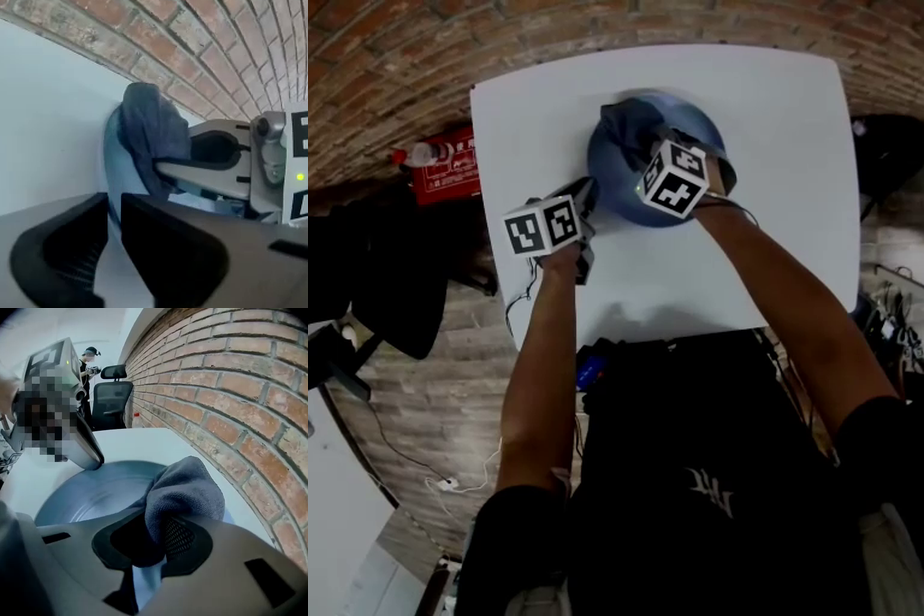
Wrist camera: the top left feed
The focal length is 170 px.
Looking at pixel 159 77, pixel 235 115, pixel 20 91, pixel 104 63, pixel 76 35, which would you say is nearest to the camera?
pixel 20 91

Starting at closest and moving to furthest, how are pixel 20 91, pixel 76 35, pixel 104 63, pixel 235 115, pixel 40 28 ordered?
pixel 20 91
pixel 40 28
pixel 76 35
pixel 104 63
pixel 235 115

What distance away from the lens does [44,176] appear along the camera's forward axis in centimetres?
14.1

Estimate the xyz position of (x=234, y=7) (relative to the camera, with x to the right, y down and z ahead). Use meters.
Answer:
(0.192, -0.291, 0.275)

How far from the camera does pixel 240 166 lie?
169 mm

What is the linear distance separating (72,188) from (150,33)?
0.966ft

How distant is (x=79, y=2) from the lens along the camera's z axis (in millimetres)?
177

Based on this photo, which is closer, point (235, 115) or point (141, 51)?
point (141, 51)

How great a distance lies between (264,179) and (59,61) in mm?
300

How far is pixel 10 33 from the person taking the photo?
0.480 ft

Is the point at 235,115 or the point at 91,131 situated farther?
the point at 235,115

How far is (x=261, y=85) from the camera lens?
0.576 m

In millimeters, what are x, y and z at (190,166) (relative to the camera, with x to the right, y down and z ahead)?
(38, 13, 180)

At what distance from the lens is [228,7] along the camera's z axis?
0.890 feet

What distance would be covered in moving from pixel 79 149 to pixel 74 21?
211 millimetres

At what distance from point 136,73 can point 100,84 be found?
10.9 cm

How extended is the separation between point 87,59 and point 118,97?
0.093m

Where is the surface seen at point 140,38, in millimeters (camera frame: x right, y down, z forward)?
(-17, -214, 273)

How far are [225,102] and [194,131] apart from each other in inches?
17.38

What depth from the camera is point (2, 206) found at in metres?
0.104

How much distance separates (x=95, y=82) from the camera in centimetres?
25.8

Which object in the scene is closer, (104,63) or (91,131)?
(91,131)

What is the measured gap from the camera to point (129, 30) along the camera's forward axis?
0.251 metres
